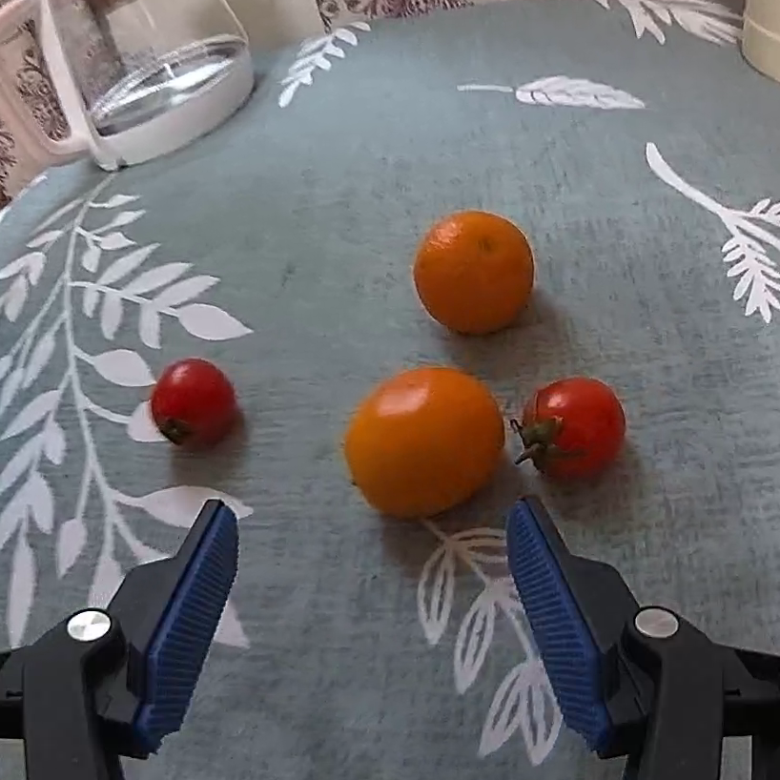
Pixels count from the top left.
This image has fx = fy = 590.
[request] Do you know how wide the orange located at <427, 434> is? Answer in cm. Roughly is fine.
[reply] About 4 cm.
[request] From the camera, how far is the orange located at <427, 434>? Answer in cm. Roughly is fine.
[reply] About 14 cm.
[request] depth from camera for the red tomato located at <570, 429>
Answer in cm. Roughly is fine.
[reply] About 14 cm.
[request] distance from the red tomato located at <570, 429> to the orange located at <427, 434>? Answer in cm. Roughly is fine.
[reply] About 4 cm.
